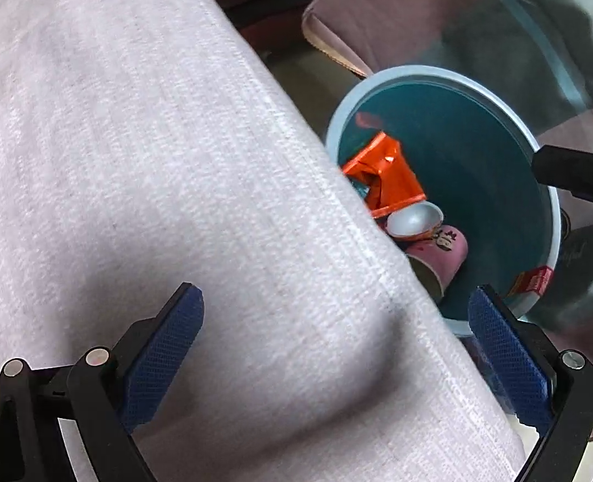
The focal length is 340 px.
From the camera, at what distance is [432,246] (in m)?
0.340

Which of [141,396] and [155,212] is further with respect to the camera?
[155,212]

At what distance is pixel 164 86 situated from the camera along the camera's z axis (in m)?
0.150

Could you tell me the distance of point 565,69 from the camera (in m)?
0.219

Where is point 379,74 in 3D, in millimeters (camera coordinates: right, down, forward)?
(67, -137, 249)

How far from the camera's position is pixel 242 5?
0.435 meters

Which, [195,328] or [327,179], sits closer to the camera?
[195,328]

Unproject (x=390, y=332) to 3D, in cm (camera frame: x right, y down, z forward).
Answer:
(4.0, 4.1, 14.2)

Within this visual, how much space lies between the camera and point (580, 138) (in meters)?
0.239

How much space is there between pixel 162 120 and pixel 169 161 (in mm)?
23

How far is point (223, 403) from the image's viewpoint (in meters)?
0.124

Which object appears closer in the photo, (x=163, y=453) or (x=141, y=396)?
(x=141, y=396)

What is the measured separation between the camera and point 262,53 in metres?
0.606

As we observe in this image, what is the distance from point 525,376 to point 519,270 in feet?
0.846

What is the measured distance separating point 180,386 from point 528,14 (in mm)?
387

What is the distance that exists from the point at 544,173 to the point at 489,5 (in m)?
0.238

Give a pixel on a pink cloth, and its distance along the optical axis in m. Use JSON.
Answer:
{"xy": [124, 169], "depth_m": 0.139}

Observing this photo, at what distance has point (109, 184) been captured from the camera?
13.6 cm
